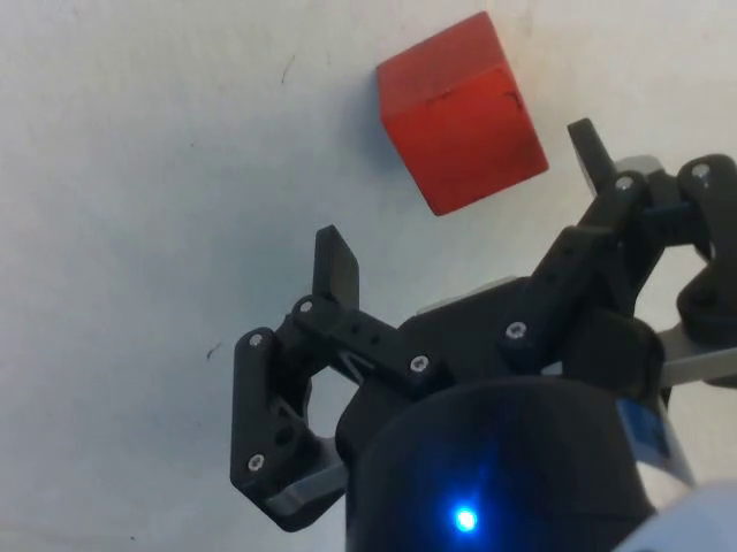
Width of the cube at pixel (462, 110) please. about 0.047 m
